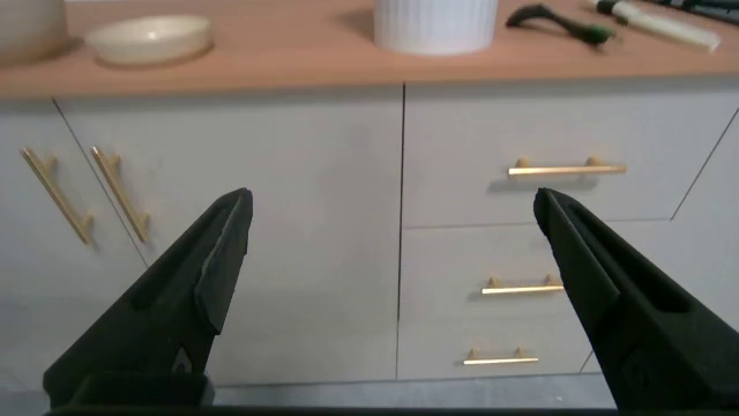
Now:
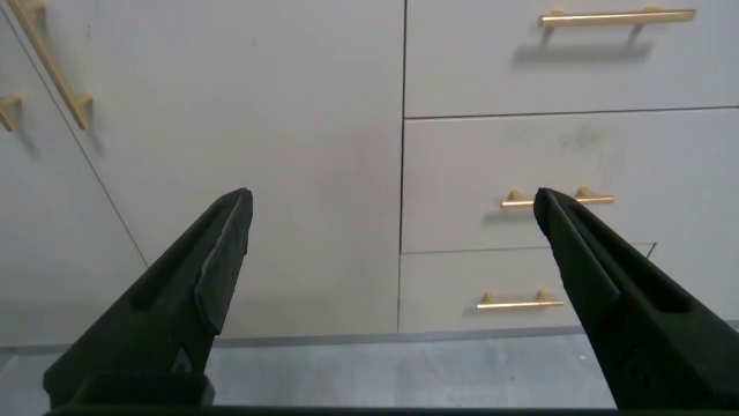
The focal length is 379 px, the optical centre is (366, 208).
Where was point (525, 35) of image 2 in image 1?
[498, 175]
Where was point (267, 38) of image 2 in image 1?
[293, 179]
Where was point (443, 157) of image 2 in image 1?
[434, 256]
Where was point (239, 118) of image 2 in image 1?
[268, 230]
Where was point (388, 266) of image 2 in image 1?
[388, 330]
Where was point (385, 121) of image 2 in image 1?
[386, 232]
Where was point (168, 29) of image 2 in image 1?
[215, 173]
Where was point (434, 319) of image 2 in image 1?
[428, 369]
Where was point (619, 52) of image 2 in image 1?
[574, 185]
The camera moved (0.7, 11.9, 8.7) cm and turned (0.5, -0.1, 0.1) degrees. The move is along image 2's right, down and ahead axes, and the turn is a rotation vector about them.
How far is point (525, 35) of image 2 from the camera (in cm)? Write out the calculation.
Match in image 1: (498, 175)
Lens distortion: small
Without the rotation = (498, 175) rotated by (-0.5, 0.1, -0.1) degrees = (499, 178)
Disparity in y = 178 - 35 = 143 px
Pixels from centre = 178 - 208 = -30 px
Depth = (focal length * move down - pixels from centre * move ahead) / disparity = (379 * 11.9 - (-30) * 8.7) / 143 = (4510.1 - (-261)) / 143 = 4771.1 / 143 = 33.4 cm
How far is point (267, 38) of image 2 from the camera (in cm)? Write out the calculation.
Match in image 1: (293, 179)
Lens distortion: small
Without the rotation = (293, 179) rotated by (-0.5, 0.1, -0.1) degrees = (294, 182)
Disparity in y = 182 - 38 = 144 px
Pixels from centre = 182 - 208 = -26 px
Depth = (focal length * move down - pixels from centre * move ahead) / disparity = (379 * 11.9 - (-26) * 8.7) / 144 = (4510.1 - (-226.2)) / 144 = 4736.3 / 144 = 32.9 cm
